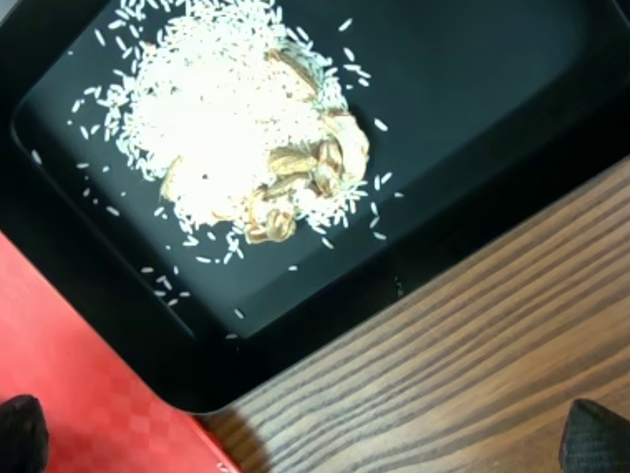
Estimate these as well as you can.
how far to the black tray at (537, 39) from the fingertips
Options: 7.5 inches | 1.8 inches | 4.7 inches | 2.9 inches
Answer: 7.5 inches
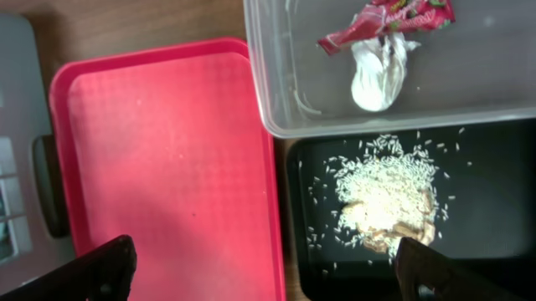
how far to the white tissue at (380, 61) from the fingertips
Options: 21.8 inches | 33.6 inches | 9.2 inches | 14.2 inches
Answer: 9.2 inches
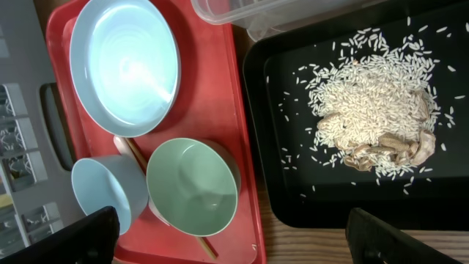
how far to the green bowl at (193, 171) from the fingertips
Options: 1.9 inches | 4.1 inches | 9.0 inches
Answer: 9.0 inches
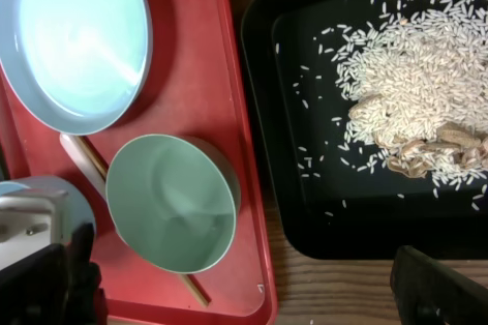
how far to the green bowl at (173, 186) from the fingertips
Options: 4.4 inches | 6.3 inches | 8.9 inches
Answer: 8.9 inches
